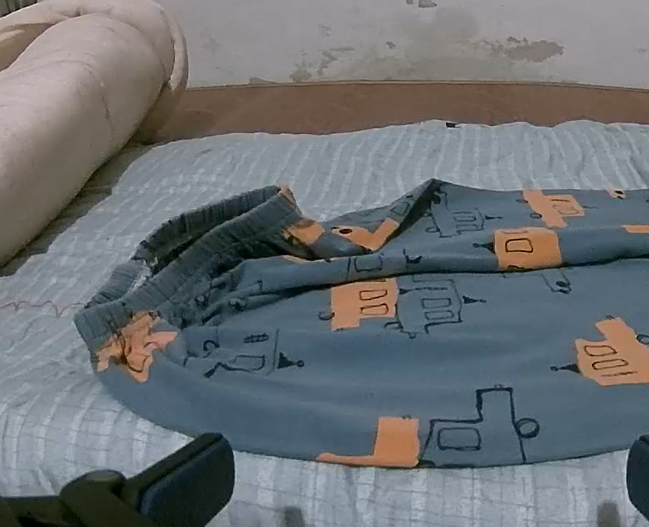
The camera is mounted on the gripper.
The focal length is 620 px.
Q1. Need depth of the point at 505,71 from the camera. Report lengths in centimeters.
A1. Maybe 148.1 centimeters.

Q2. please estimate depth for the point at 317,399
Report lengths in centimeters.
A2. 24.3 centimeters, roughly.

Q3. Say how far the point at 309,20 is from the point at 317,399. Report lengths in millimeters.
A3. It's about 1475 millimeters.

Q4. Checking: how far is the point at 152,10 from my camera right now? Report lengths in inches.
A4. That's 37.2 inches.

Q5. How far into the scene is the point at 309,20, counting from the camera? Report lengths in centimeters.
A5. Approximately 154.4 centimeters.

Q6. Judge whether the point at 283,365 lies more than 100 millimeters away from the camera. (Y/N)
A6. Y

